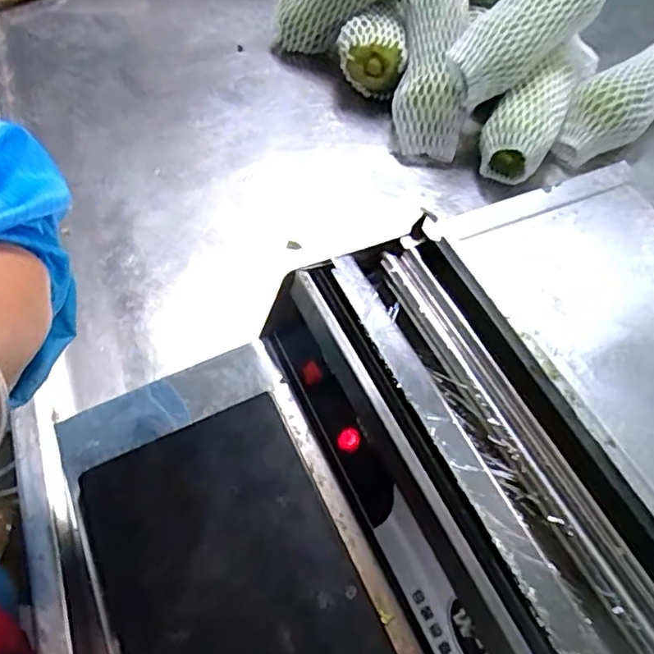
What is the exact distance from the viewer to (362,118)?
2.544ft

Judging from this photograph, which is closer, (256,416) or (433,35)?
(256,416)

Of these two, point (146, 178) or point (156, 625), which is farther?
point (146, 178)

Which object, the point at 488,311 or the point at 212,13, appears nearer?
the point at 488,311

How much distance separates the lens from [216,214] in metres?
0.66

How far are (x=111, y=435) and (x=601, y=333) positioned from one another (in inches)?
12.16

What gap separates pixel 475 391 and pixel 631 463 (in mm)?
87

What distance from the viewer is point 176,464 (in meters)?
0.37

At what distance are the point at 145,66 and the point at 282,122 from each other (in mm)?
195

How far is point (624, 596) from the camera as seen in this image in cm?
28.2

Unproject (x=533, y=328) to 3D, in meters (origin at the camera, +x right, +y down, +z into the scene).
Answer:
(0.123, 0.001, 0.366)

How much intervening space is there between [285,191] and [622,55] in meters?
0.52

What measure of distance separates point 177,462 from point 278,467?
6.1 cm

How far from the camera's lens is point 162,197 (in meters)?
0.66

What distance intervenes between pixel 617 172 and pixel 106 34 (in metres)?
0.72

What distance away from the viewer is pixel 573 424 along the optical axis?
1.045ft

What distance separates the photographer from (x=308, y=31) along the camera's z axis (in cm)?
81.7

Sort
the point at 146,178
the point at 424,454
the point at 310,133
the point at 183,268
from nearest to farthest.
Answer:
the point at 424,454 < the point at 183,268 < the point at 146,178 < the point at 310,133

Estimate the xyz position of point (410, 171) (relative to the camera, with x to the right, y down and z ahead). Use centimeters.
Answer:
(9.9, -18.3, 72.7)

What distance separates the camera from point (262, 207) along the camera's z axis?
673 mm

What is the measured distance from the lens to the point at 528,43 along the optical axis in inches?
27.30

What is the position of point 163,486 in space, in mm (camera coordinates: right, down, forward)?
(-95, 93, 361)

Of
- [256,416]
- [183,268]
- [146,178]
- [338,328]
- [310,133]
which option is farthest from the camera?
[310,133]
